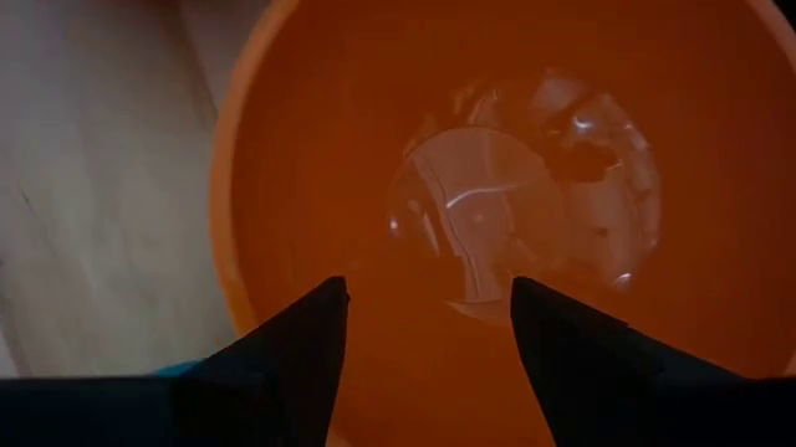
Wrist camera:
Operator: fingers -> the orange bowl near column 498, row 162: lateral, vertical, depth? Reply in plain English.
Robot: 3.9cm right, 1.6cm up and 11.0cm forward in the gripper frame.
